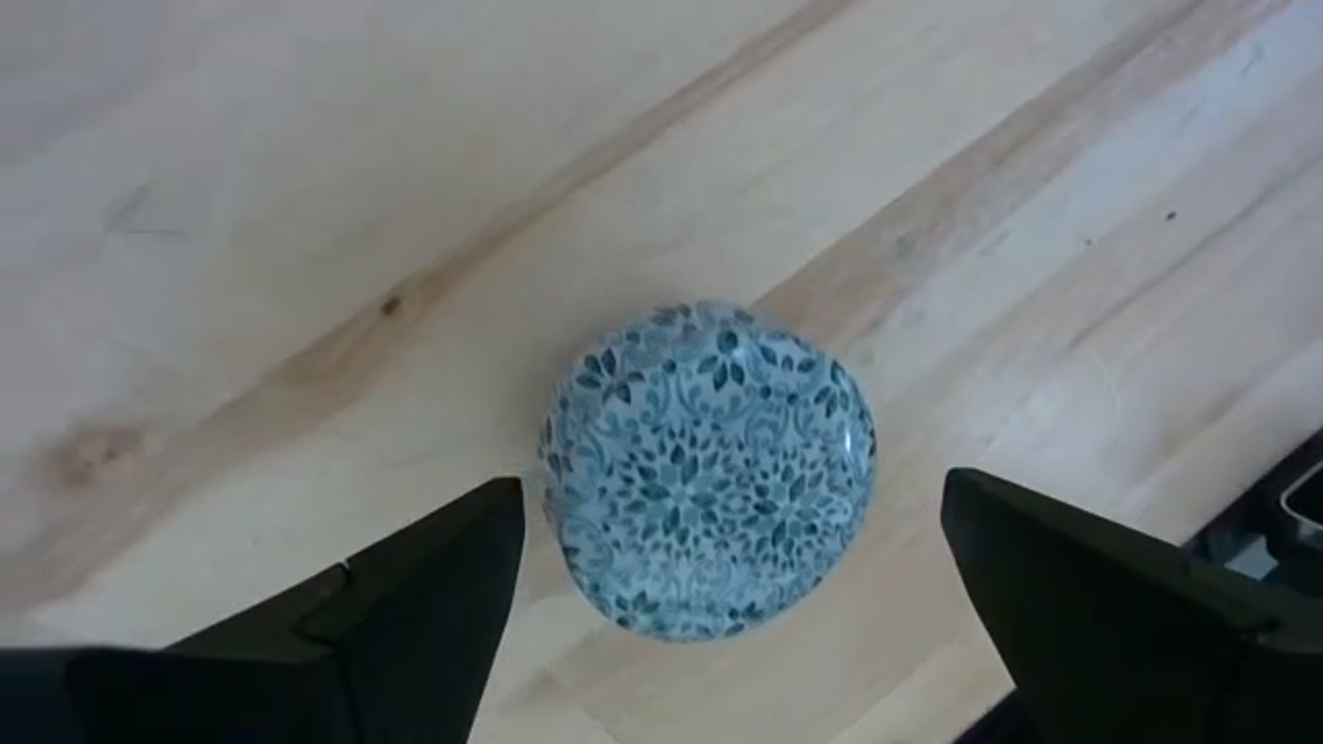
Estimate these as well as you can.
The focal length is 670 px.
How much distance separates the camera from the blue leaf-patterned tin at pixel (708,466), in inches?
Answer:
4.6 in, roughly.
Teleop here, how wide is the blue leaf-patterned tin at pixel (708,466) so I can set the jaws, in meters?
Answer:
Somewhere near 0.061 m.
